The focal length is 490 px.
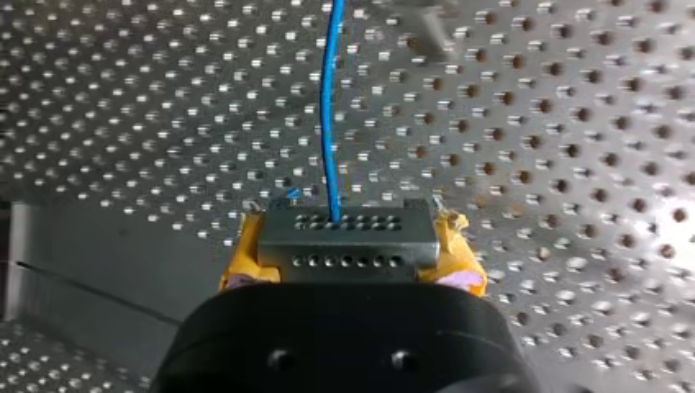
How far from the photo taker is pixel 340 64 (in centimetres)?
29.7

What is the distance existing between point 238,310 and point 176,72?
0.937 ft

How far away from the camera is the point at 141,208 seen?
0.352 m

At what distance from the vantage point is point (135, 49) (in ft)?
1.111

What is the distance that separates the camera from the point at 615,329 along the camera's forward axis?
0.278 metres

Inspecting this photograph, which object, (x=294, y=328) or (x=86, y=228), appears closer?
(x=294, y=328)

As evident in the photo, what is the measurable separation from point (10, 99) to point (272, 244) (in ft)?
1.169

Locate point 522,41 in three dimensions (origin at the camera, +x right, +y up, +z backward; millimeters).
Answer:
(94, 92, -270)

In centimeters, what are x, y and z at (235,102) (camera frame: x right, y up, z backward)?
(-7.4, 7.0, -32.1)

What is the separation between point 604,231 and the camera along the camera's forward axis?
27.3cm

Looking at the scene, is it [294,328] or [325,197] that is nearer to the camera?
[294,328]

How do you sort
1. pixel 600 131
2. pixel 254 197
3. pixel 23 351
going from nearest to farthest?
pixel 600 131, pixel 254 197, pixel 23 351

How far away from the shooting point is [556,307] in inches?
11.16

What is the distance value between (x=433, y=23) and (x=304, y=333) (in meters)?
0.225

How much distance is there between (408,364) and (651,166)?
246 millimetres

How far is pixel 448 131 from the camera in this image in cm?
28.6

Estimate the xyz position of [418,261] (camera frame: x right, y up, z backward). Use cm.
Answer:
(1.7, -1.3, -12.1)

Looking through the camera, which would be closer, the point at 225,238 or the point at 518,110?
the point at 518,110

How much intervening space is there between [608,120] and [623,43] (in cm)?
4.1

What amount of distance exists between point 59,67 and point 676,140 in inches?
15.60

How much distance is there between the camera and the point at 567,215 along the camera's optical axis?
276 mm

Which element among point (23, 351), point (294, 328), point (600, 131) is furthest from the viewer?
point (23, 351)

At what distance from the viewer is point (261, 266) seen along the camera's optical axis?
0.122 m
